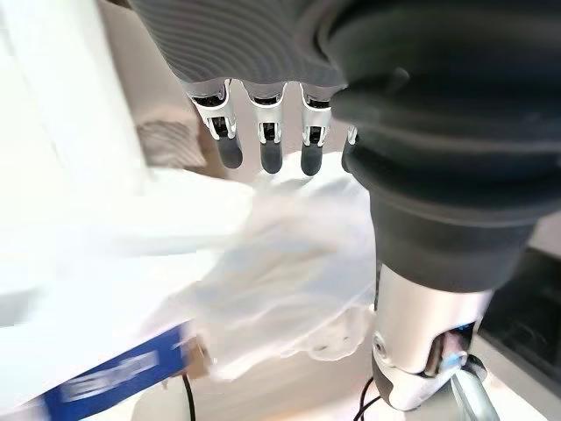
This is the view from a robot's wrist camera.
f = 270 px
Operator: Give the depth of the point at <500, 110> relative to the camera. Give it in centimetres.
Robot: It's 5.1 cm away.
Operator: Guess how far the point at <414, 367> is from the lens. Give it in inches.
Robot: It's about 3.7 in away.
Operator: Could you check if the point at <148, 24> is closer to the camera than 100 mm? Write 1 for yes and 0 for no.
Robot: 1
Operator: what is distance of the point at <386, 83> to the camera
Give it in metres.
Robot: Somewhere near 0.056 m.
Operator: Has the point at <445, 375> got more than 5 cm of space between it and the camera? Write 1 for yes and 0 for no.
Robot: 1
